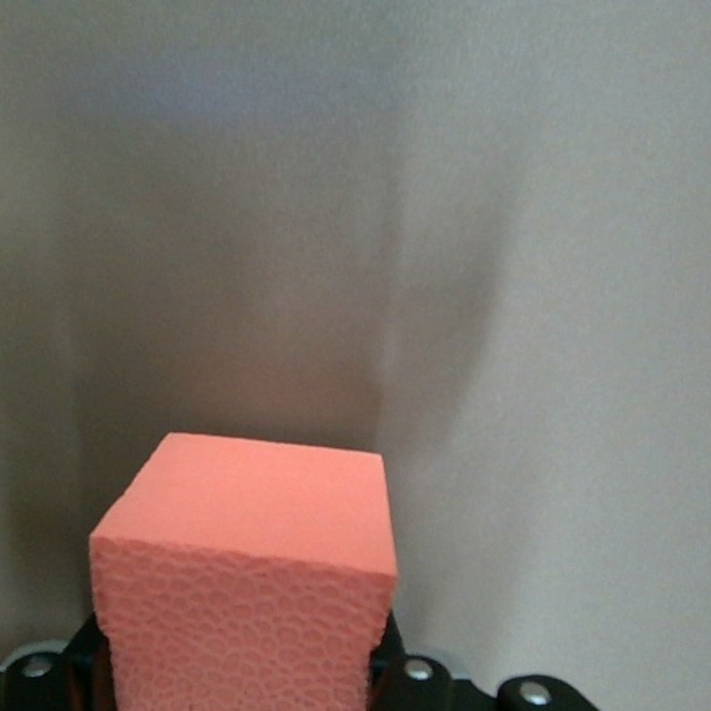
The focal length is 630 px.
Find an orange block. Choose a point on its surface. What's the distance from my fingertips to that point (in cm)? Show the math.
Where the fingertips would meet: pixel (249, 632), depth ≈ 16.4 cm
Orange block: pixel (242, 557), depth ≈ 11.6 cm
Ahead = object depth - fingertip depth = 11.6 - 16.4 = -4.8 cm
Right of the fingertips ≈ 0.2 cm
Down from the fingertips ≈ -3.2 cm
Straight-line distance = √(ahead² + right² + down²) = √((-4.8)² + 0.2² + (-3.2)²) = 5.8 cm
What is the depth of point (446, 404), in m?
0.18
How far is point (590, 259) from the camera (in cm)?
16.1
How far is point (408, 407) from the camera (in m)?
0.18
